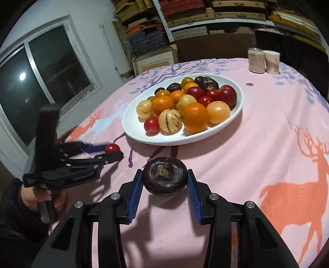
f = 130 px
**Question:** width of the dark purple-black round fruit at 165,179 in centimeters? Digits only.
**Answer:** 4.2

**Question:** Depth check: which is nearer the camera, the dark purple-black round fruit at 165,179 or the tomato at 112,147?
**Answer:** dark purple-black round fruit

